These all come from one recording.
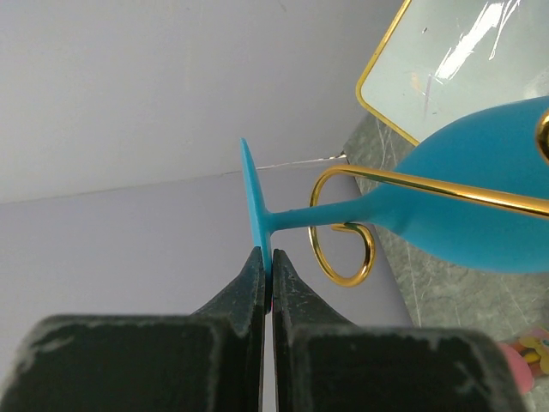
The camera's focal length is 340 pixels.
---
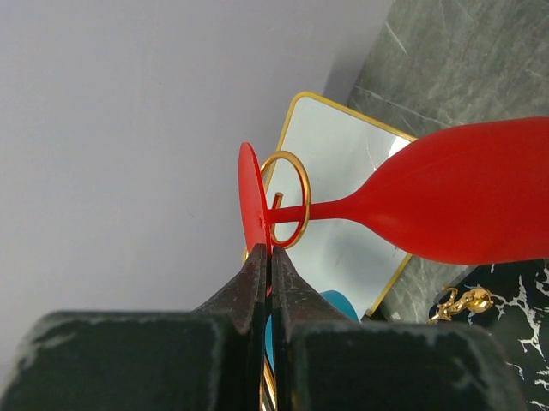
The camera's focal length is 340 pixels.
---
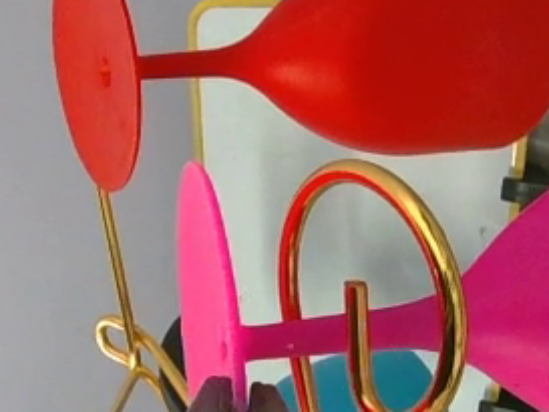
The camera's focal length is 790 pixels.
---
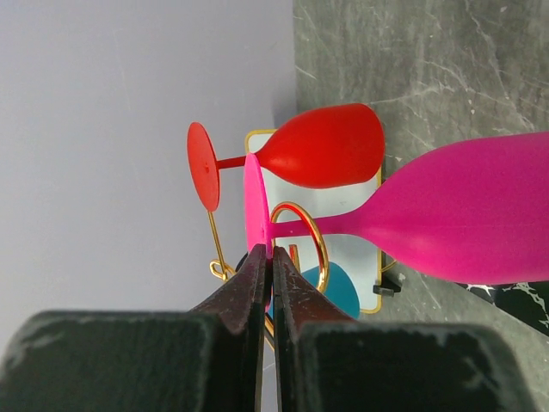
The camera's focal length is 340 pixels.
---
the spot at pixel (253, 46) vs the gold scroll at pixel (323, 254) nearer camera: the gold scroll at pixel (323, 254)
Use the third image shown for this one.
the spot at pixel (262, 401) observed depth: 12.9 cm
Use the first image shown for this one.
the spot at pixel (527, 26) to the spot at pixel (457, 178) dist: 20.2 cm
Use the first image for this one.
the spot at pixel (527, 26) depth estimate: 23.9 cm
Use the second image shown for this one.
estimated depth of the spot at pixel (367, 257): 43.8 cm
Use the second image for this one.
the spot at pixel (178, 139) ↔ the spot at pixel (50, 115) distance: 14.6 cm
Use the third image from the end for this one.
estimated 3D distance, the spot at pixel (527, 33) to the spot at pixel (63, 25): 44.0 cm
